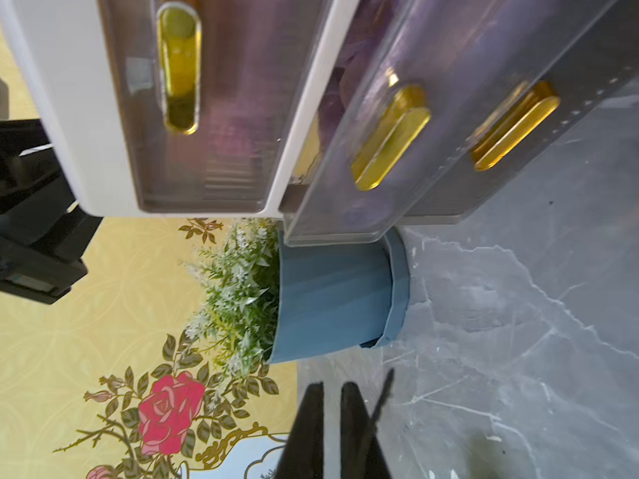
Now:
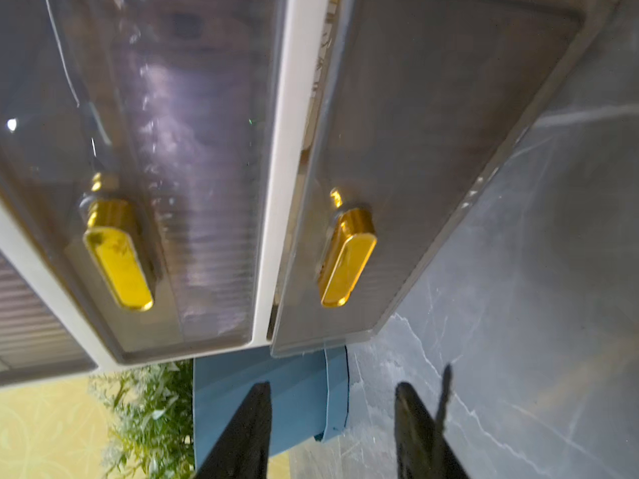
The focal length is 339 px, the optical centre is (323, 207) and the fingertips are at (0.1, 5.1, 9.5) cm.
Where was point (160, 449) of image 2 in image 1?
[246, 330]
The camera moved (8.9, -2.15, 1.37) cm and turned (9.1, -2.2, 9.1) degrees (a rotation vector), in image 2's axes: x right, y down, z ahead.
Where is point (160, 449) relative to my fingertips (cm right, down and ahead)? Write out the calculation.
Same point in image 1: (246, 330)
Lens distortion: small
With the camera's turn undone = (246, 330) rotated by (-9.1, 2.2, -9.1) degrees = (280, 405)
Disparity in x = 280 - 160 = 120 px
Pixels from centre = 280 - 323 = -43 px
Depth = (focal length * move right - pixels from centre * move ahead) / disparity = (339 * 8.9 - (-43) * 1.37) / 120 = (3017.1 - (-58.91)) / 120 = 3076.01 / 120 = 25.6 cm
Right of the camera ~ -12.4 cm
Down from the camera ~ 17.1 cm
From the fingertips = (right, down, depth) - fingertips = (-12.4, 17.1, 25.6) - (0.1, 5.1, 9.5) = (-12.5, 12.0, 16.1) cm
Would closing now pinch that exact spot? no
